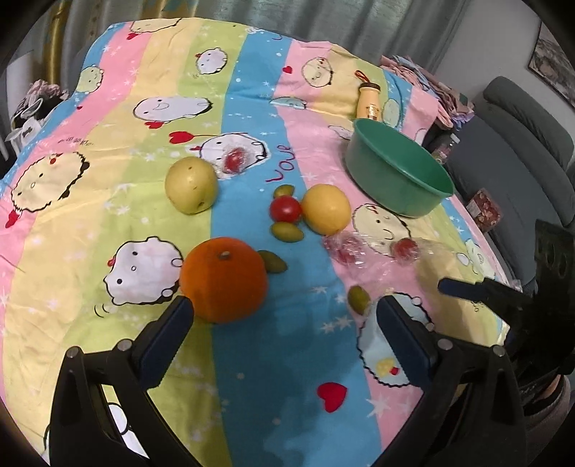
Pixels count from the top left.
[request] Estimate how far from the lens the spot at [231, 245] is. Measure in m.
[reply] 0.150
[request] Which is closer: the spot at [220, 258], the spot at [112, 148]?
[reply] spot at [220, 258]
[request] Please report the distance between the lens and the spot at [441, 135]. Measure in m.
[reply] 0.684
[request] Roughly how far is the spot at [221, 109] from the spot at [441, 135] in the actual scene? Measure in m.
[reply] 0.847
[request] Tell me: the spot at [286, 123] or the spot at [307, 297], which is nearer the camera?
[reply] spot at [307, 297]
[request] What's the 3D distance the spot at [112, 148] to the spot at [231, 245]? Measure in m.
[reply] 0.268
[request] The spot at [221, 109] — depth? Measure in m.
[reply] 0.382
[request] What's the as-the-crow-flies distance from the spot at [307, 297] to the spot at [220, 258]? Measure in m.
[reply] 0.086
